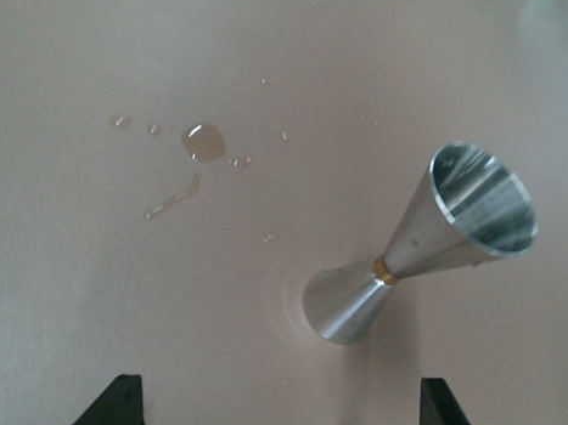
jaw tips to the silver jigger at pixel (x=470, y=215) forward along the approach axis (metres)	0.028
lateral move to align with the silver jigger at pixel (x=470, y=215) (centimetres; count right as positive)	+7.3
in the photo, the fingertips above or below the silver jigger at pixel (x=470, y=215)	below
